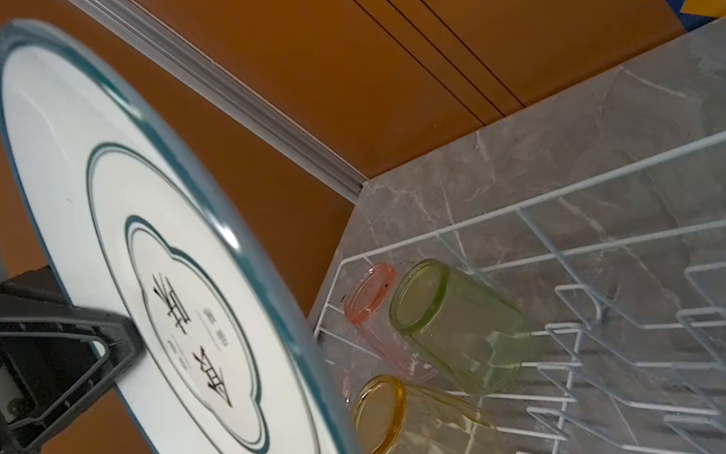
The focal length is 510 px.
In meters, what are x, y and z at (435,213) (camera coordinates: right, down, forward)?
(0.097, -0.013, 0.686)

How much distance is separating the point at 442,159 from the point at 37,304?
606 mm

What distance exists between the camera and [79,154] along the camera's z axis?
0.530 ft

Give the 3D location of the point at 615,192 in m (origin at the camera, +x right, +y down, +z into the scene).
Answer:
(0.220, -0.026, 0.443)

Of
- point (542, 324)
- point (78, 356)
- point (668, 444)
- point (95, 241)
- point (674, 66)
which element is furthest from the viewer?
point (674, 66)

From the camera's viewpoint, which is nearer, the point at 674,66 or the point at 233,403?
the point at 233,403

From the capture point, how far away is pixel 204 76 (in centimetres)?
87.9

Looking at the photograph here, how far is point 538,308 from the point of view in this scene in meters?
0.45

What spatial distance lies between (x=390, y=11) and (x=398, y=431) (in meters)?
0.48

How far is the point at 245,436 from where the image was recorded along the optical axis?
0.16 metres

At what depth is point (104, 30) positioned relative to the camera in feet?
2.73

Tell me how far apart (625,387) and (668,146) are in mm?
197

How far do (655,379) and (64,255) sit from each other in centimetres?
34.5

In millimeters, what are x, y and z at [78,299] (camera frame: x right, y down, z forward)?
(-120, 30, 217)

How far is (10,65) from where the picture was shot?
16.5cm

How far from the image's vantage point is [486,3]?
0.58m

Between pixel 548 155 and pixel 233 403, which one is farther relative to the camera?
pixel 548 155

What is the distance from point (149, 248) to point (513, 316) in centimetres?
31.3

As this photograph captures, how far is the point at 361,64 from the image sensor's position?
742mm

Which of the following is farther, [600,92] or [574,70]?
[574,70]

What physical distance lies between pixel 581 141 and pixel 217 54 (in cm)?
59.3

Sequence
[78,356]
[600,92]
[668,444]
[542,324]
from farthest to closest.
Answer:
[600,92] → [542,324] → [668,444] → [78,356]

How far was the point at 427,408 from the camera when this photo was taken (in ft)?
1.15
